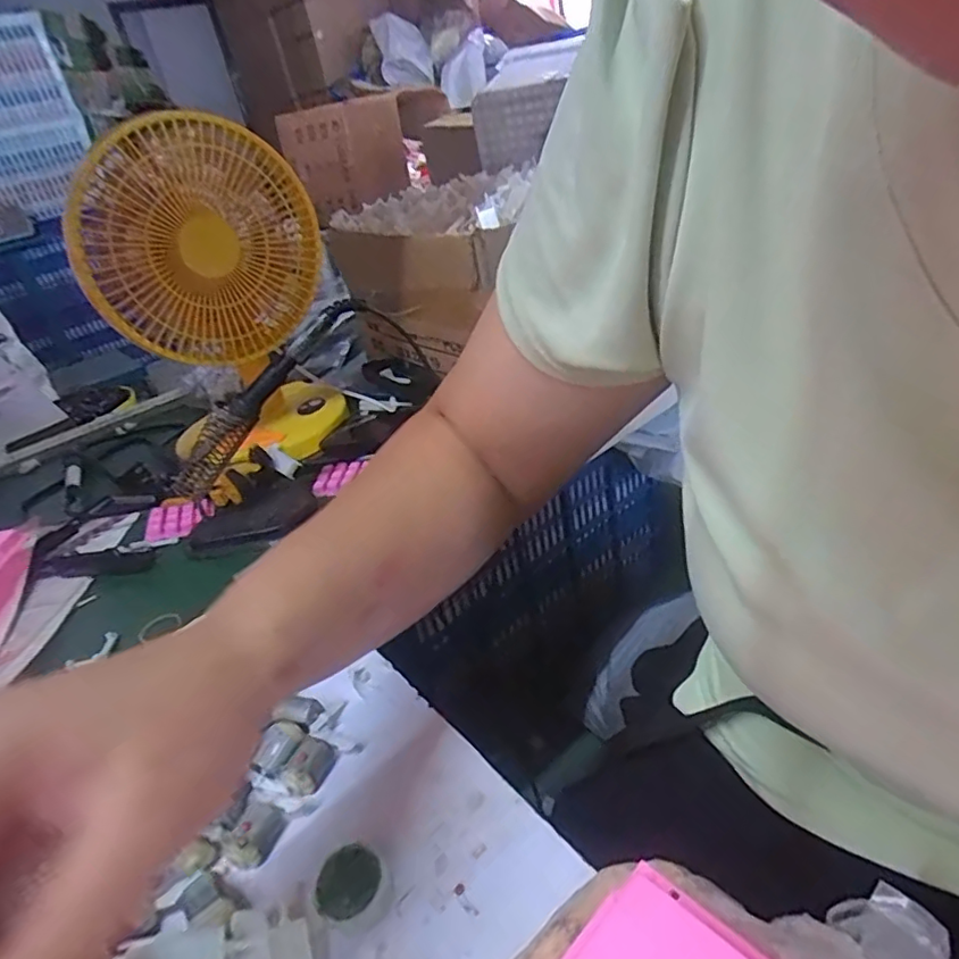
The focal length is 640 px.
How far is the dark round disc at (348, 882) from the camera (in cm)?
28.9
